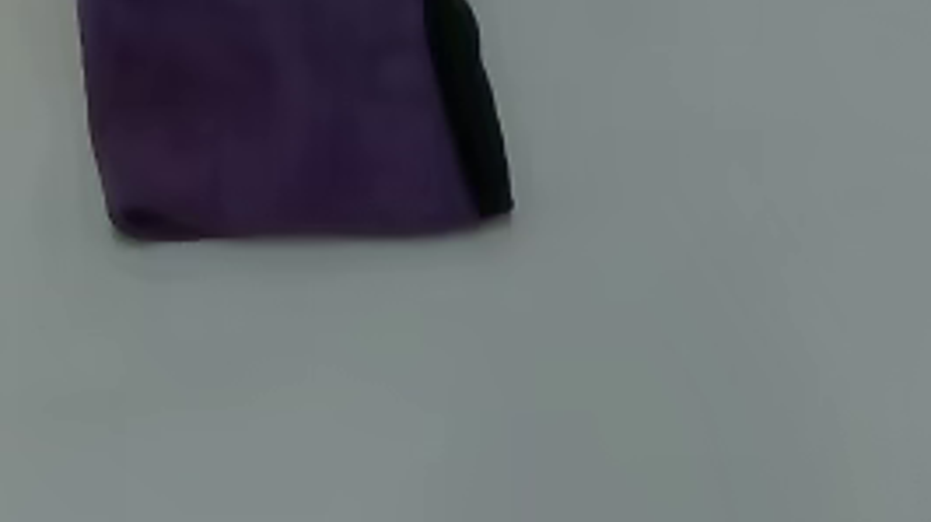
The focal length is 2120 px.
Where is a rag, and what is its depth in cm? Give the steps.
Location: (292, 71)
Edge pixels: (86, 74), (476, 42)
Size in the image = sqrt((476 - 86)**2 + (74 - 42)**2) = 391 px
Actual size ~ 11.0 cm
Depth = focal length * actual size / size in the image = 2120 * 11.0 / 391 = 59.6 cm
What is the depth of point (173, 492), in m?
0.538
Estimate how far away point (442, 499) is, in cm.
53.7
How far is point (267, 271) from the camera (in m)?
0.574
